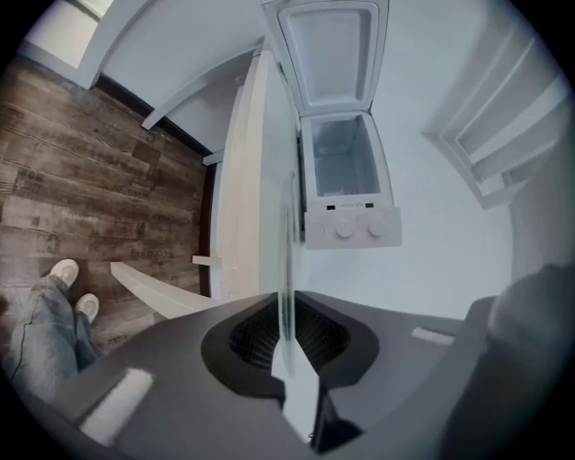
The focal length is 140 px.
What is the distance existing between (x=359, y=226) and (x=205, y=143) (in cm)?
100.2

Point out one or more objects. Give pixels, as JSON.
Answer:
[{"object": "plate", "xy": [287, 223]}]

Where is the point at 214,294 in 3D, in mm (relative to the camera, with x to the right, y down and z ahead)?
(-502, 445, 844)

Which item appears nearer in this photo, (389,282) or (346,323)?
(346,323)

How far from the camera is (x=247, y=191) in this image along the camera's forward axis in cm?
12.9

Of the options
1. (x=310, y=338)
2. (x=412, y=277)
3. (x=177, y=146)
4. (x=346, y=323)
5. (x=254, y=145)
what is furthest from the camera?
(x=177, y=146)

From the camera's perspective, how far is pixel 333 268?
0.65m

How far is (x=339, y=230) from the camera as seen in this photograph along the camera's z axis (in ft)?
1.01

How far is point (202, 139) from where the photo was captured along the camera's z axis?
701 mm

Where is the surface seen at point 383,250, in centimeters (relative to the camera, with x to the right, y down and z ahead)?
(47.2, 10.1, 60.0)

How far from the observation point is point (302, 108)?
33.9 centimetres

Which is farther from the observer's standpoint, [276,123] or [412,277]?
[412,277]

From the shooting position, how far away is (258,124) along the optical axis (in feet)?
0.44

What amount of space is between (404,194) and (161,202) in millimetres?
1290

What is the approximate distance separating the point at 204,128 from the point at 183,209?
0.50 m

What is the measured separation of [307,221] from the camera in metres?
0.34

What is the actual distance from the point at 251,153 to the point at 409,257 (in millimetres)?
815

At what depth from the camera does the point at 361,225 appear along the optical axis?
30.2 cm
